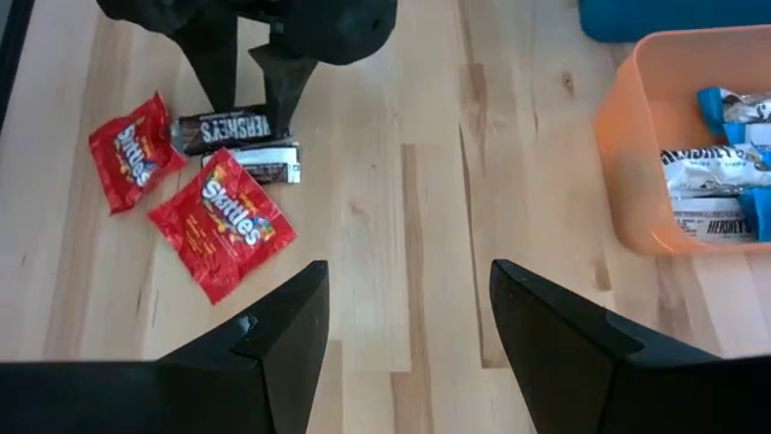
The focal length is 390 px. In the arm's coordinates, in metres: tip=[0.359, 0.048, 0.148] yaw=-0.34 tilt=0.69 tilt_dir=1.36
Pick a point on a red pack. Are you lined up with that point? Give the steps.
Red pack: pixel (221, 222)
Where the gripper would land if lowered straight down: (426, 317)
Offset right in the picture ≈ -0.138 m
Offset up in the picture ≈ 0.064 m
Picture right, in the arm's axes = (cos(yaw), sin(yaw)) = (cos(-0.34), sin(-0.34)) = (0.943, -0.333)
Picture up, in the arm's axes = (-sin(yaw), cos(yaw)) = (0.333, 0.943)
Move = offset right × picture right + offset up × picture up = -0.138 × (0.943, -0.333) + 0.064 × (0.333, 0.943) = (-0.109, 0.106) m
Target = tip + move = (0.359, 0.048) + (-0.109, 0.106) = (0.250, 0.154) m
Distance to move = √((-0.109)² + 0.106²) = 0.152 m
Lined up (within 0.02 m)? 0.152 ≥ 0.02, so no
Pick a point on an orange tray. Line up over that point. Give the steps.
Orange tray: pixel (681, 62)
Where the gripper would land if lowered straight down: (426, 317)
Offset right in the picture ≈ 0.162 m
Offset up in the picture ≈ 0.147 m
Picture right, in the arm's axes = (cos(yaw), sin(yaw)) = (cos(-0.34), sin(-0.34)) = (0.943, -0.333)
Picture up, in the arm's axes = (-sin(yaw), cos(yaw)) = (0.333, 0.943)
Move = offset right × picture right + offset up × picture up = 0.162 × (0.943, -0.333) + 0.147 × (0.333, 0.943) = (0.202, 0.085) m
Target = tip + move = (0.359, 0.048) + (0.202, 0.085) = (0.561, 0.133) m
Distance to move = √(0.202² + 0.085²) = 0.219 m
Lined up already (within 0.02 m)? 0.219 ≥ 0.02, so no
